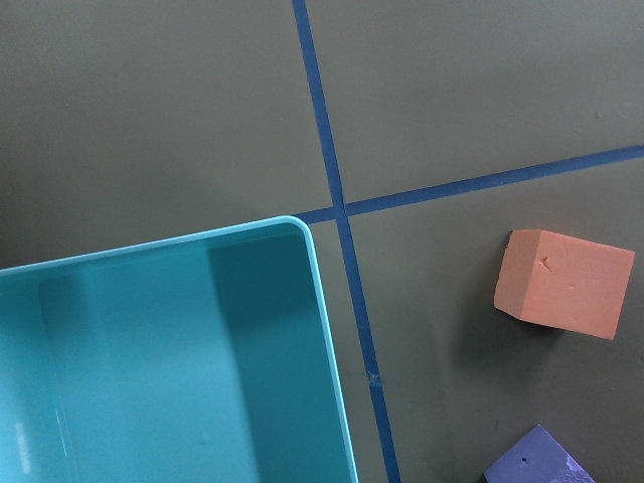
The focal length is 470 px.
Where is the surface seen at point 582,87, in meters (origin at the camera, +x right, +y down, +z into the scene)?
(0.197, -0.119, 0.354)

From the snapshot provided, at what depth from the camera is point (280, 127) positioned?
14.25 inches

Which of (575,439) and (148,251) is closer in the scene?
(148,251)

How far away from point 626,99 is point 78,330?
461mm

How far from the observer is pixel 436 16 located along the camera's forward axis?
355mm

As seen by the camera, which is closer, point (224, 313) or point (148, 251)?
point (148, 251)

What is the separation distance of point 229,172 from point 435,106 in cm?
16.6

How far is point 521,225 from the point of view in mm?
360

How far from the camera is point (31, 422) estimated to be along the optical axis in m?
0.363

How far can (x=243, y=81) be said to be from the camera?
36.1 centimetres

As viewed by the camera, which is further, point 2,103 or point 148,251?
point 2,103

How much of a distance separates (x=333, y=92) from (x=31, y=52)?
0.239 metres

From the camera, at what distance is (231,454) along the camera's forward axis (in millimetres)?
374

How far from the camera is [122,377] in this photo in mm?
373

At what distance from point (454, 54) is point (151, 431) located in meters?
0.378

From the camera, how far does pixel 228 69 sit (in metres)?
0.361

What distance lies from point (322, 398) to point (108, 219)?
0.220 m

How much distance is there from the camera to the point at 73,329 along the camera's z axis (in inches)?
14.68

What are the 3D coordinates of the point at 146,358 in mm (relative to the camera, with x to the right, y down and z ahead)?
(-140, 91, 372)

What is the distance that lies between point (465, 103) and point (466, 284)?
13.9cm

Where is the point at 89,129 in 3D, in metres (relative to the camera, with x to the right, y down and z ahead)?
(-0.183, -0.090, 0.366)
